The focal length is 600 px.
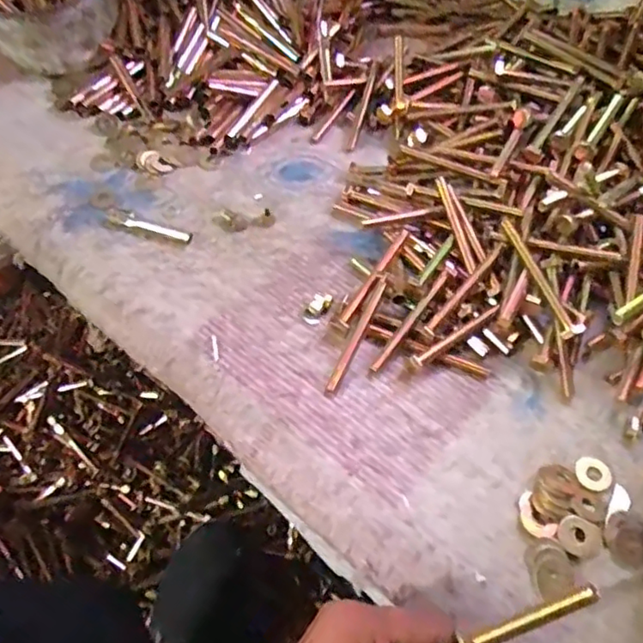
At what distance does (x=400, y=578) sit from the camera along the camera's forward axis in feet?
1.225

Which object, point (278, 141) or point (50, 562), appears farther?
point (50, 562)

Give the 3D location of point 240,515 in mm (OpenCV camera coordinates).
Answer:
(-108, 259, 796)

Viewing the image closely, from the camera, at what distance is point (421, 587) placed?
369 millimetres

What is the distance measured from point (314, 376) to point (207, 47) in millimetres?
404

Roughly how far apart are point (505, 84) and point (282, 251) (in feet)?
0.867

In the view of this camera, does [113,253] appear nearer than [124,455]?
Yes

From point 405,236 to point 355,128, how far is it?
177 mm

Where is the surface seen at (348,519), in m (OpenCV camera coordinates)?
(0.017, 0.130, 0.390)

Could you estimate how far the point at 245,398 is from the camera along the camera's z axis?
44.1 centimetres

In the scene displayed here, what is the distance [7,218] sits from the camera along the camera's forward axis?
597 mm

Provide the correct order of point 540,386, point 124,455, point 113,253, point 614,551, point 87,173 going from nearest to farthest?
point 614,551
point 540,386
point 113,253
point 87,173
point 124,455

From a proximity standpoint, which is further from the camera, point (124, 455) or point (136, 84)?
point (124, 455)

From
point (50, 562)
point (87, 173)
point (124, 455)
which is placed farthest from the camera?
point (124, 455)

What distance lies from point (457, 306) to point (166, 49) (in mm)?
425

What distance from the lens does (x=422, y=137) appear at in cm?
59.5

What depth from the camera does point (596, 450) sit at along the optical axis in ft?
1.406

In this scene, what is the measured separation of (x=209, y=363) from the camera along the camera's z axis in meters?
0.460

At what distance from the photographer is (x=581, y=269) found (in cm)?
48.6

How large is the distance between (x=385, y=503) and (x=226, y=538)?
0.449 metres

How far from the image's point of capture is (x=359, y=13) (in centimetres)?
71.1

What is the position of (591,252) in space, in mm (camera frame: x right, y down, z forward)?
(216, -55, 479)

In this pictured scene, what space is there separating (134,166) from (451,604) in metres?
0.478
